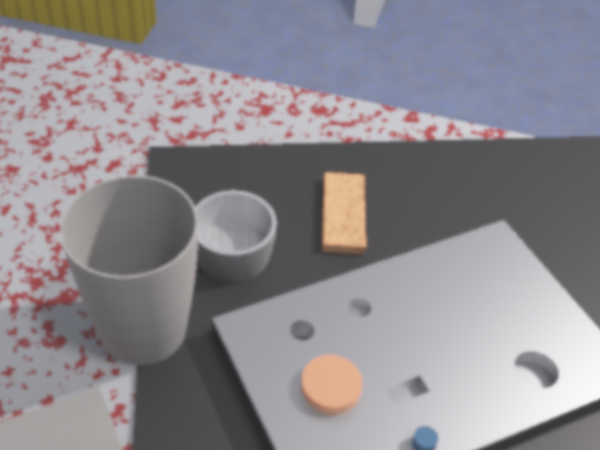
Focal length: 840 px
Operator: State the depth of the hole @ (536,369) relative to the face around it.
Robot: 1 cm.
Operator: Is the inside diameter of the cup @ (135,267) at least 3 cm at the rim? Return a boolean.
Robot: True
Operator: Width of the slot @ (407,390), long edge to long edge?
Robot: 1 cm.
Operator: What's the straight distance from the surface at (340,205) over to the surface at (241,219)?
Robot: 6 cm.
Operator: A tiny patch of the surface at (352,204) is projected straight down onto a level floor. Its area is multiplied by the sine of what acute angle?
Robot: 90 degrees.
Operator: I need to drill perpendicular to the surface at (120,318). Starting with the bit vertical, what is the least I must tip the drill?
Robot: 84 degrees.
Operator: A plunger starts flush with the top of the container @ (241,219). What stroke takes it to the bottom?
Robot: 2 cm.
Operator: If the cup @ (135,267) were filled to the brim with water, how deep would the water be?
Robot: 8 cm.
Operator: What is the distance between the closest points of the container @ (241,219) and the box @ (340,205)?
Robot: 3 cm.
